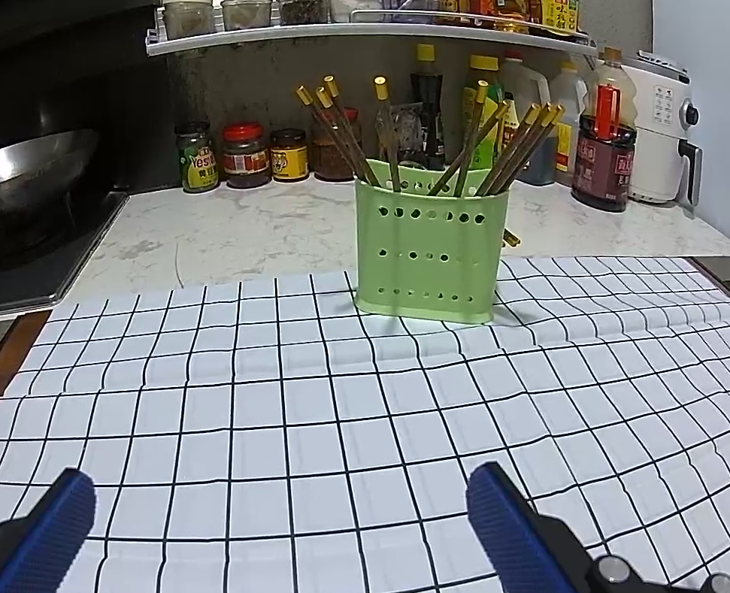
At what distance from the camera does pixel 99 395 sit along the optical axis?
13.16 inches

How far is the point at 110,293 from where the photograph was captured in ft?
1.63

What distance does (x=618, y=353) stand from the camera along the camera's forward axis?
40.8cm

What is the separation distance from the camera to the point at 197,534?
9.45 inches

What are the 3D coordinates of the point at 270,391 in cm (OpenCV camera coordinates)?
(-7.4, 7.5, 35.5)

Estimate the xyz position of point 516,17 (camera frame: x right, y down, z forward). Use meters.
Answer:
(0.293, -0.499, 0.694)

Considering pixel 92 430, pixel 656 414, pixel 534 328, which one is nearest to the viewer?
pixel 92 430

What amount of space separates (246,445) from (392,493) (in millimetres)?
108

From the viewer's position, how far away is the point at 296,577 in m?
0.22

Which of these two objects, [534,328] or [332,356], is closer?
[332,356]

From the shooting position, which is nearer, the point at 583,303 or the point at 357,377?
the point at 357,377

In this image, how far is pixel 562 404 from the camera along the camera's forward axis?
0.35 m

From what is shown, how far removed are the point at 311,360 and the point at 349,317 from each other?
79 millimetres

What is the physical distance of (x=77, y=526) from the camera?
0.264 ft

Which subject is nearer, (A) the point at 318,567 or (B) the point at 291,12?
(A) the point at 318,567

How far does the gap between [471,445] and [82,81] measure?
83.8 centimetres

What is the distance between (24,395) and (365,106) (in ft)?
2.44

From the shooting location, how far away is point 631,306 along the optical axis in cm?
47.5

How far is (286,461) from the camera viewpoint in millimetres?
297

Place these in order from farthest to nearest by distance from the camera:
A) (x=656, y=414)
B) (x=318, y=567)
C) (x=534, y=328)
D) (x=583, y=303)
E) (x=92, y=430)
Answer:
(x=583, y=303), (x=534, y=328), (x=656, y=414), (x=92, y=430), (x=318, y=567)

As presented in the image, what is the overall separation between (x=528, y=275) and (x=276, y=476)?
385 mm

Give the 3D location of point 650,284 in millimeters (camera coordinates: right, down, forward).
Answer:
(387, -26, 538)

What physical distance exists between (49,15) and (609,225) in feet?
3.35
